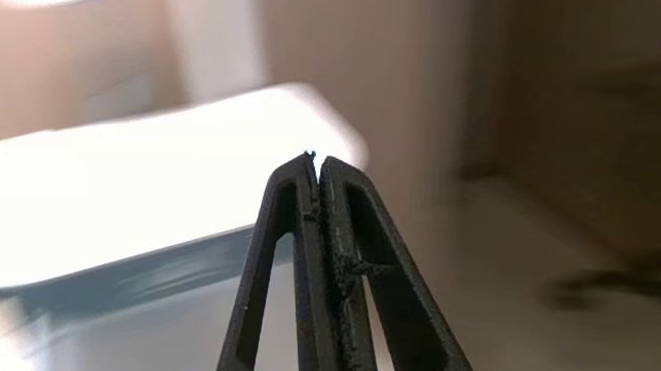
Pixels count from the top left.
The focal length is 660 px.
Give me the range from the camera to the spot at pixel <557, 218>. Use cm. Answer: 251.9
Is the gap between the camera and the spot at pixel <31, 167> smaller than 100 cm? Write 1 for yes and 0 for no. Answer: 1
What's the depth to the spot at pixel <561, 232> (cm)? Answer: 245.9
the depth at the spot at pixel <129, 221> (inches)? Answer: 20.5
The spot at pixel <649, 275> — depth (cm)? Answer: 222.6
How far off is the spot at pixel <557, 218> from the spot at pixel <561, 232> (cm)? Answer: 7.5
